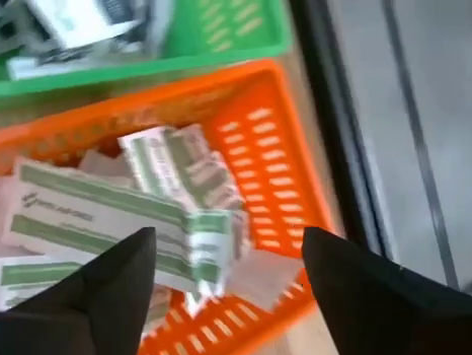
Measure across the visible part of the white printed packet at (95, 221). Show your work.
Physical span ≈ 9.7 cm
Edges: (11, 200), (229, 256)
Span in pixels = √((229 - 11)² + (256 - 200)²) = 225 px
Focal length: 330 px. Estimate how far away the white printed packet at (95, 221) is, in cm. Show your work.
Depth = focal length × physical span / span in pixels = 330 × 9.7 / 225 = 14.2 cm
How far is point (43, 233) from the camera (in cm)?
13.0
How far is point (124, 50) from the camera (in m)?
0.164
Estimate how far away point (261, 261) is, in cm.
17.4
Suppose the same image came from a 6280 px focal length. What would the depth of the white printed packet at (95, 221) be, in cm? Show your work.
Depth = focal length × physical span / span in pixels = 6280 × 9.7 / 225 = 270.7 cm
